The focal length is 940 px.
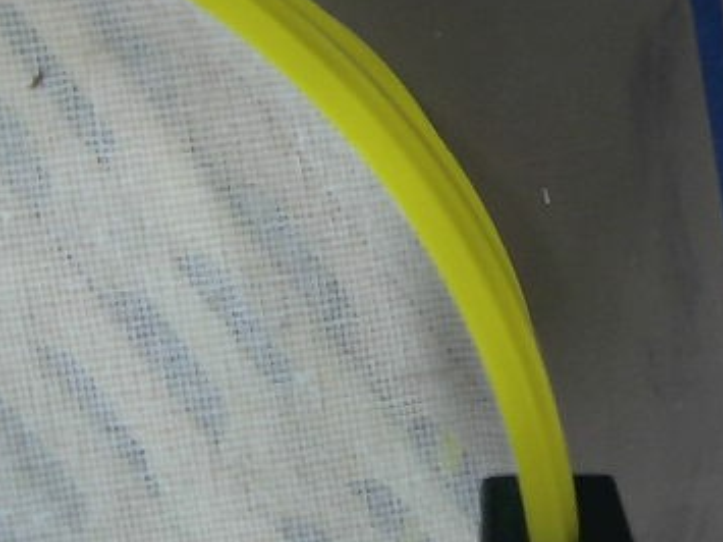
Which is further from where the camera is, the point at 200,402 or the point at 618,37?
the point at 618,37

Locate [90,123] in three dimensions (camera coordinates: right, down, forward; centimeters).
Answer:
(-5.0, -2.8, 18.1)

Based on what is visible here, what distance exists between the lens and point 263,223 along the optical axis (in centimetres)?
17.8

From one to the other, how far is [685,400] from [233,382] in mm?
174

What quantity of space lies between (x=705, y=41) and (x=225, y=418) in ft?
0.637

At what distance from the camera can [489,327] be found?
0.134 metres

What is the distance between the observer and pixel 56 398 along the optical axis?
196mm

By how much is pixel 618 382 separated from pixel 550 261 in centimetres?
4.5

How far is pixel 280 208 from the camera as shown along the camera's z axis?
0.176 meters

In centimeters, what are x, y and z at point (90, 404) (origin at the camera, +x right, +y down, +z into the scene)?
(-5.2, 2.6, 19.5)

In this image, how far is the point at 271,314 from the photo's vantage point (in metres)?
0.183

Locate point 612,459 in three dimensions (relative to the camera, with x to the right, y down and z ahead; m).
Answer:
(0.082, 0.062, 0.308)

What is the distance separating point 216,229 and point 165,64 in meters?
0.032

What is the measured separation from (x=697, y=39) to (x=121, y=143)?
191 millimetres

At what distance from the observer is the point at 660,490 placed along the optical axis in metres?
0.308

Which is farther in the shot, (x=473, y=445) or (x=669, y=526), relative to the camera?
(x=669, y=526)

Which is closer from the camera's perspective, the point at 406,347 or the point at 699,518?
the point at 406,347

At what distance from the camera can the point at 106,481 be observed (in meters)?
0.196

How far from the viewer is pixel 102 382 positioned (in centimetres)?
19.4

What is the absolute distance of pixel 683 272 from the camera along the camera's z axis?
0.974ft

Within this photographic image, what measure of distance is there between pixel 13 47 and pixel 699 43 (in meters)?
0.204
